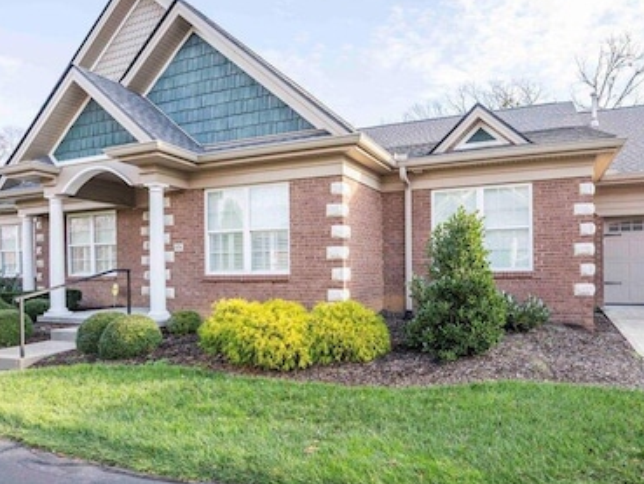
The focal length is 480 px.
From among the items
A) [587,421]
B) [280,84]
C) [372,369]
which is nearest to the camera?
[587,421]

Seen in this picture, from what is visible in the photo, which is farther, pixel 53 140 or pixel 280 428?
pixel 53 140

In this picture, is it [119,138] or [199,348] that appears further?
[119,138]

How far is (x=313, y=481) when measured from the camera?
339 centimetres

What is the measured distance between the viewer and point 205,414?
5089 millimetres

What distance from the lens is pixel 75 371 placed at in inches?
288

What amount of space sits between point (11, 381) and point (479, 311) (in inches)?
258

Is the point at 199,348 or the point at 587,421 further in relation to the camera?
the point at 199,348

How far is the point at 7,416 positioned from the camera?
546cm

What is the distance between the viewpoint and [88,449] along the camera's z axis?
4.39 m

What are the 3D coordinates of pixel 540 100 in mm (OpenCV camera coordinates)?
(12904, -8262, 27365)

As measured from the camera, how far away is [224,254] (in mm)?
10403

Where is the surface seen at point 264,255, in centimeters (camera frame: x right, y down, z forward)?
(-113, 32, 995)

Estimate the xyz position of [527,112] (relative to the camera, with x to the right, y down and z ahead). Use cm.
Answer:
(699, -433, 1572)

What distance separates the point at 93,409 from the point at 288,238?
4.99 m

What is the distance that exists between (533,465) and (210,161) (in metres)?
8.47

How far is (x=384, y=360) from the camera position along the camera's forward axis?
681 cm

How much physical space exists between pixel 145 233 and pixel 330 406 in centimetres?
892

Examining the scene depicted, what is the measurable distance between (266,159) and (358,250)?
258 cm

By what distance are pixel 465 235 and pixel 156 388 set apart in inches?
182

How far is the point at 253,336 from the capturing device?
22.1 ft

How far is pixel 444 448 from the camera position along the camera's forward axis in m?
3.74

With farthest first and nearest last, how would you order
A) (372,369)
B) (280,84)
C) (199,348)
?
(280,84) → (199,348) → (372,369)
